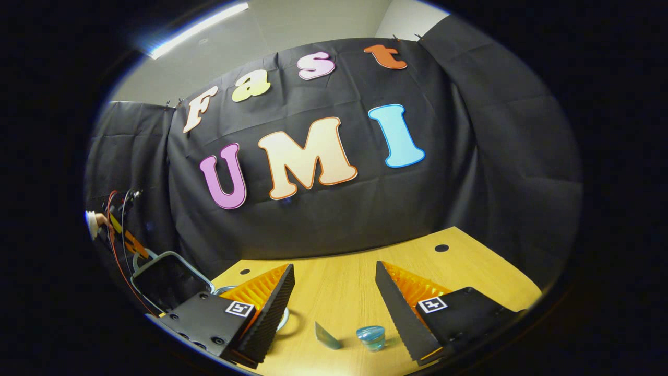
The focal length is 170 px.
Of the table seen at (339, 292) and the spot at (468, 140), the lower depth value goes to the table seen at (339, 292).
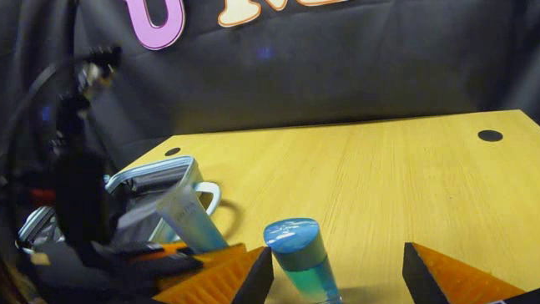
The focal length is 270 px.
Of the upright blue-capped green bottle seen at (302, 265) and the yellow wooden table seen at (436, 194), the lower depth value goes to the upright blue-capped green bottle.
